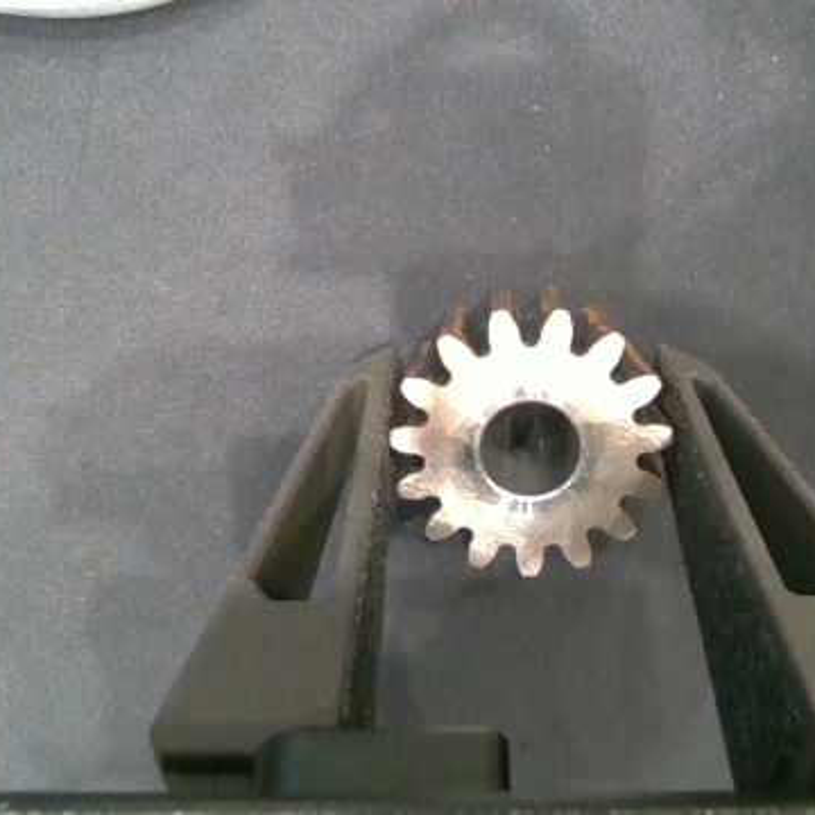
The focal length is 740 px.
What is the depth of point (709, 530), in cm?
9.3
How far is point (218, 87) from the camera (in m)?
0.119
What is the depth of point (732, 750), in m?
0.085
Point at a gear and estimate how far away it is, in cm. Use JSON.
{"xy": [526, 494], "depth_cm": 11.2}
